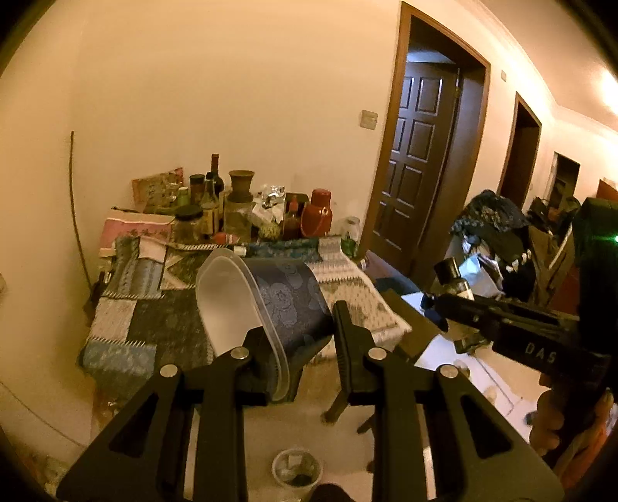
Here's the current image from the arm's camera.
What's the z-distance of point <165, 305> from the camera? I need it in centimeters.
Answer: approximately 48.6 centimeters
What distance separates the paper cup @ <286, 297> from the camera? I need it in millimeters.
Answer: approximately 99 millimeters
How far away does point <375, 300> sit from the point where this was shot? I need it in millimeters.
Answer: approximately 617 millimeters
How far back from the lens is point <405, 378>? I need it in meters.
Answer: approximately 0.063 meters
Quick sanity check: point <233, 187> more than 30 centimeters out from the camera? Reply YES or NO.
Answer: YES
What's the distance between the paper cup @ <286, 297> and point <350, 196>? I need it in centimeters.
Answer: approximately 113.5 centimeters
